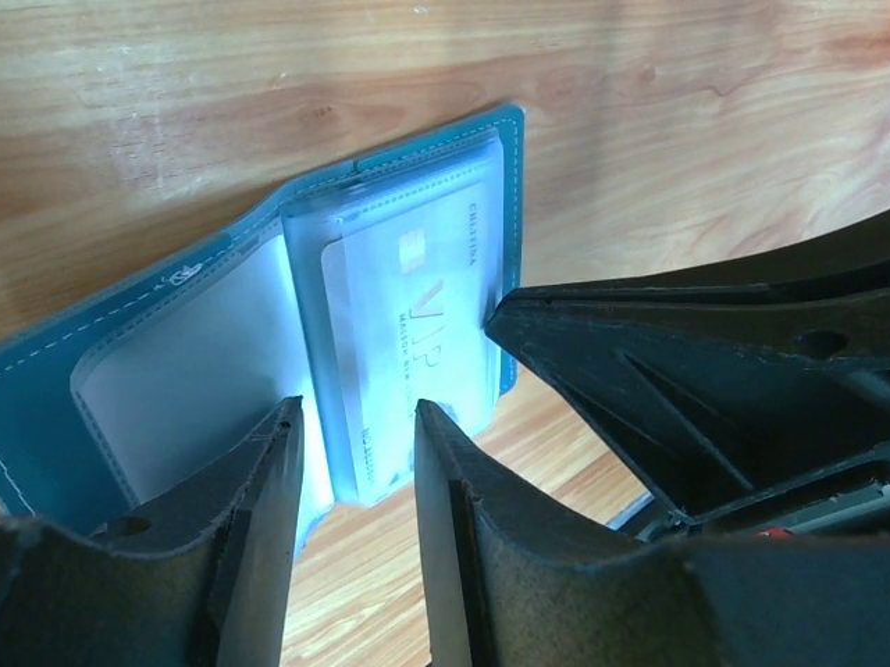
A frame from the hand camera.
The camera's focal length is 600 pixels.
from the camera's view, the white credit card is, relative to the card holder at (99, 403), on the right.
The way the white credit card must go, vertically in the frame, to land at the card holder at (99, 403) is down.
